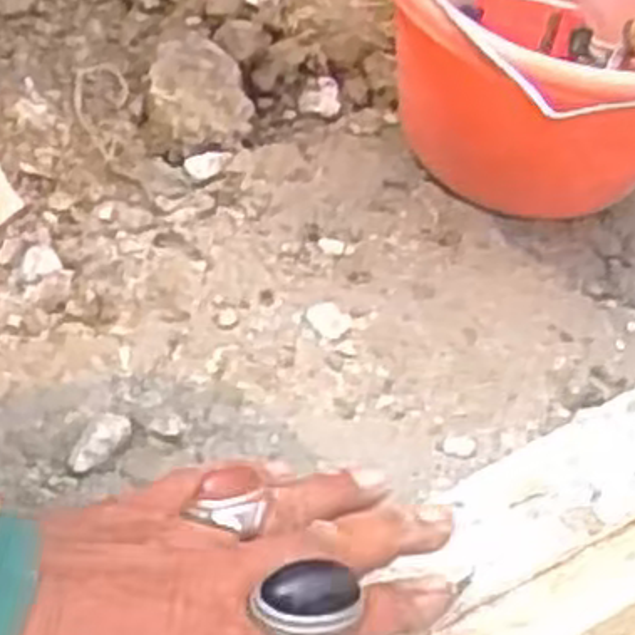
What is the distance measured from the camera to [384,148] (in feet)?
2.450

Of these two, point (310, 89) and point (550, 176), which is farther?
point (310, 89)

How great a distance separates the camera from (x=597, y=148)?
2.190 feet

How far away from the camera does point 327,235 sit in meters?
0.703

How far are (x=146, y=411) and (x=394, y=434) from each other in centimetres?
12.5

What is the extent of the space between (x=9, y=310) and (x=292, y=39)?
253 millimetres

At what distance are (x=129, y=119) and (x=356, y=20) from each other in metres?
0.160

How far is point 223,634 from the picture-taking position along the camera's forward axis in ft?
1.258

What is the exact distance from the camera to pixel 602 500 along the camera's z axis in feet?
1.893

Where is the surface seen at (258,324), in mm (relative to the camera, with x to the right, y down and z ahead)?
(-32, 4, 659)

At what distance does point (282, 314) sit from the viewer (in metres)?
0.664

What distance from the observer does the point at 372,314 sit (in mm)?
662

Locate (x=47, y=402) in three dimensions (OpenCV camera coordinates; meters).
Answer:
(-0.138, 0.044, 0.619)

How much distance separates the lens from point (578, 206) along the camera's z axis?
2.302 ft

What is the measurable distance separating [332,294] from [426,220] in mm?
81

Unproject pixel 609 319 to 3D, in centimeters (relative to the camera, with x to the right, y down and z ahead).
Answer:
(15.9, 0.1, 67.1)

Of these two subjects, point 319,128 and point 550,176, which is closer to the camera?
point 550,176

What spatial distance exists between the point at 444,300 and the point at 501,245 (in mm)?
56

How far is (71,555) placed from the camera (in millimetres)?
392

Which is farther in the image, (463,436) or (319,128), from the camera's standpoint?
(319,128)

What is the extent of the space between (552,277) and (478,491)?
16.4 cm

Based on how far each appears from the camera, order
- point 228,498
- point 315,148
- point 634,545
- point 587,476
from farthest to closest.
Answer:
1. point 315,148
2. point 587,476
3. point 634,545
4. point 228,498

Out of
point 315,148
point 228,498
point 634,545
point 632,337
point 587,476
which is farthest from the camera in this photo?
point 315,148
